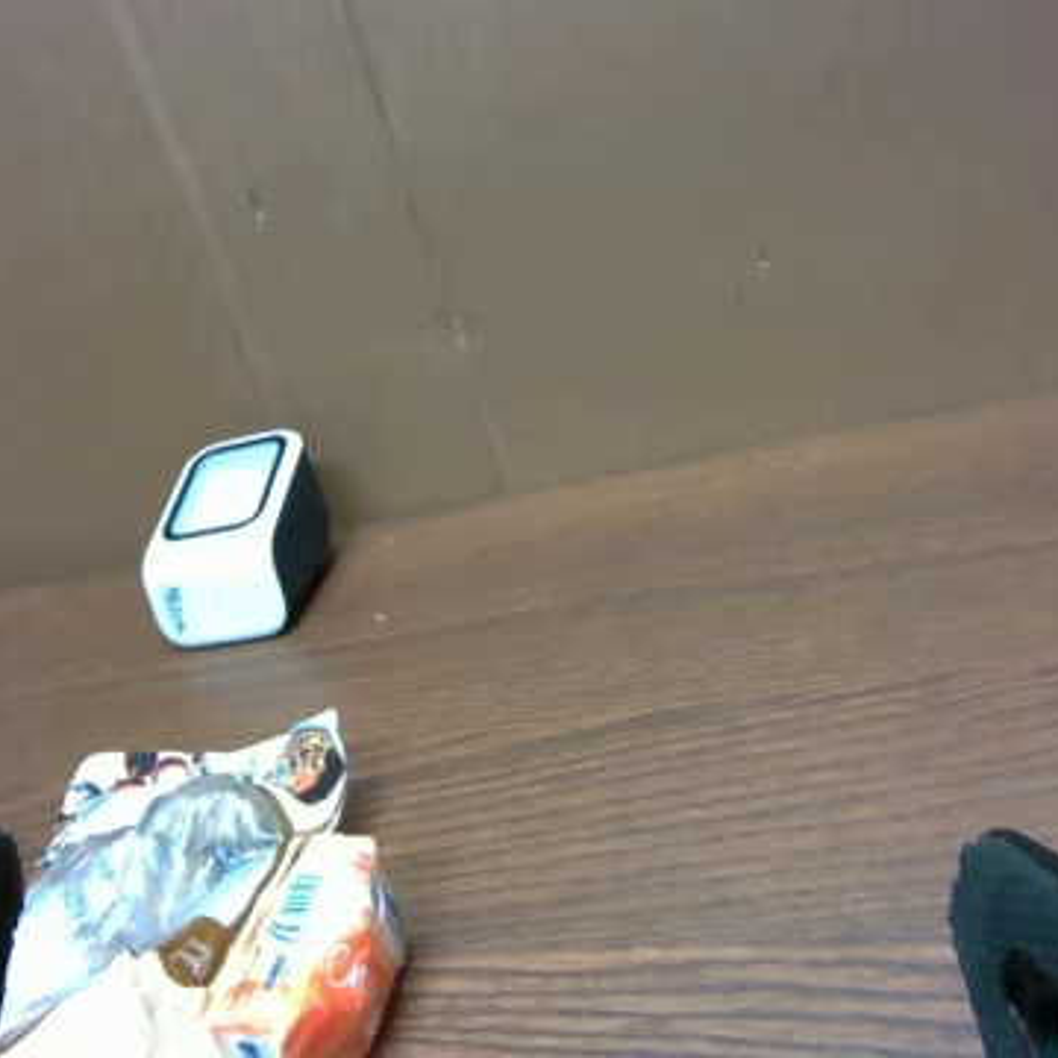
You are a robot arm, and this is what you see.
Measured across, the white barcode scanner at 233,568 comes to 5 inches.
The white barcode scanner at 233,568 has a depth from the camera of 22 inches.
